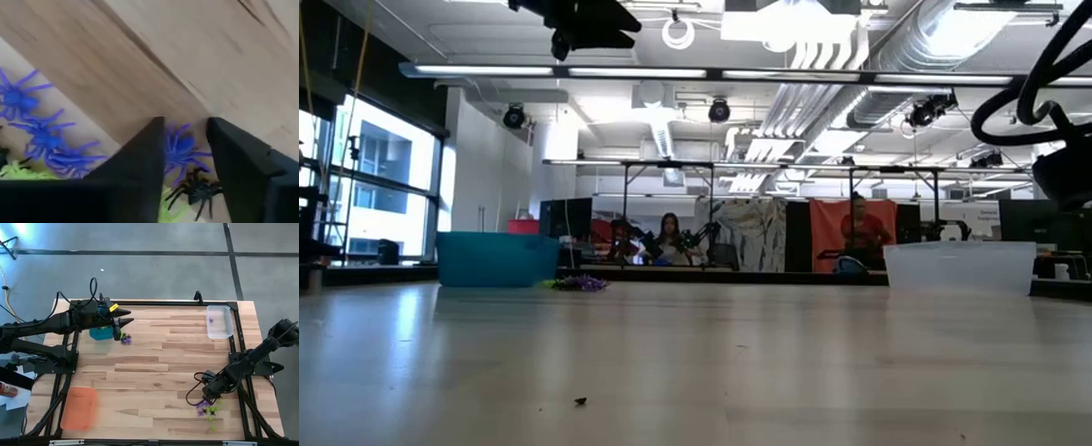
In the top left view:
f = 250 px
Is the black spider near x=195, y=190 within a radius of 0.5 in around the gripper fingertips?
nope

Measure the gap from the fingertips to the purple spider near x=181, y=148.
0.4 in away.

